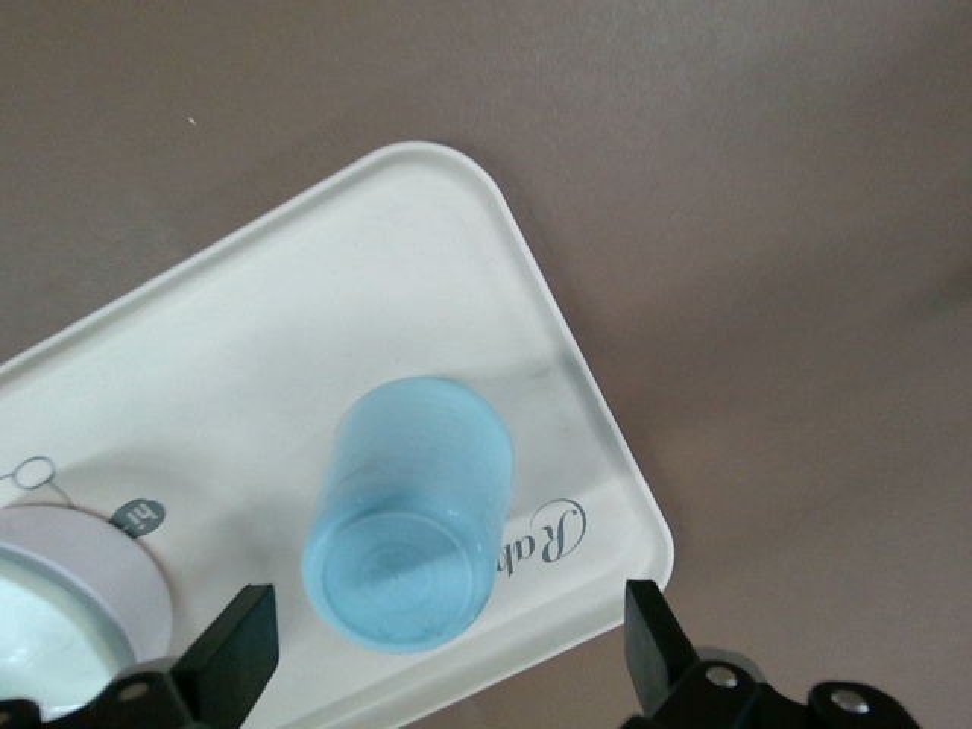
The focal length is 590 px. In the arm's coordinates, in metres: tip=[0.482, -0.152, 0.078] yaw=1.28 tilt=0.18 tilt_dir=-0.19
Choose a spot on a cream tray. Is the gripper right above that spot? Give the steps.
Cream tray: pixel (381, 275)
Where the gripper would land: (453, 593)
Gap right in the picture ≈ -0.029 m
Gap up in the picture ≈ 0.079 m
Picture right, in the arm's axes = (cos(yaw), sin(yaw)) = (cos(1.28), sin(1.28)) = (0.287, 0.958)
Picture up, in the arm's axes = (-sin(yaw), cos(yaw)) = (-0.958, 0.287)
Move = gap right · picture right + gap up · picture up = -0.029 · (0.287, 0.958) + 0.079 · (-0.958, 0.287) = (-0.084, -0.005) m
New position = tip + move = (0.482, -0.152) + (-0.084, -0.005) = (0.398, -0.157) m
Length of the move = √((-0.084)² + (-0.005)²) = 0.084 m
Lined up (within 0.02 m)? 0.084 ≥ 0.02, so no
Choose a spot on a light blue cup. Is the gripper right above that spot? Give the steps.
Light blue cup: pixel (406, 518)
Where the gripper would land: (453, 593)
Gap right in the picture ≈ -0.012 m
Gap up in the picture ≈ 0.027 m
Picture right, in the arm's axes = (cos(yaw), sin(yaw)) = (cos(1.28), sin(1.28)) = (0.287, 0.958)
Picture up, in the arm's axes = (-sin(yaw), cos(yaw)) = (-0.958, 0.287)
Move = gap right · picture right + gap up · picture up = -0.012 · (0.287, 0.958) + 0.027 · (-0.958, 0.287) = (-0.029, -0.004) m
New position = tip + move = (0.482, -0.152) + (-0.029, -0.004) = (0.453, -0.156) m
Length of the move = √((-0.029)² + (-0.004)²) = 0.029 m
Lined up (within 0.02 m)? 0.029 ≥ 0.02, so no
